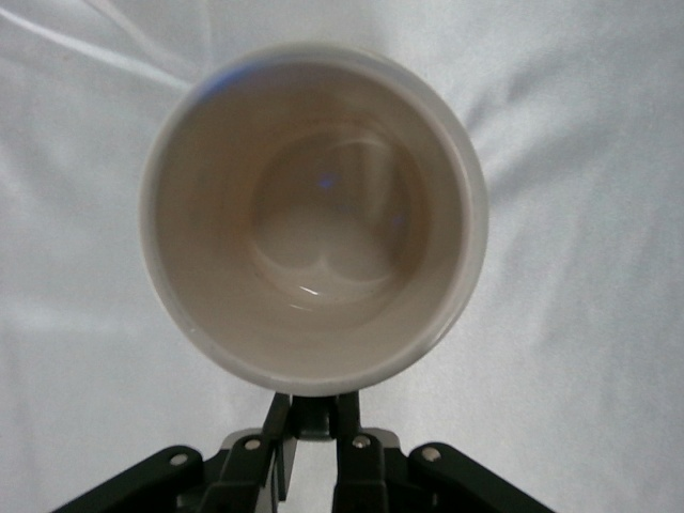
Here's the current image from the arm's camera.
[INFO] 3D distance between the point at (126, 32) and the point at (639, 356) (centimetres): 32.0
[INFO] the point at (639, 356) depth from viewpoint (centimetres): 22.3
[INFO] camera depth of the point at (296, 152) (centimetres): 18.5
[INFO] the point at (126, 32) depth value (centimetres): 20.9
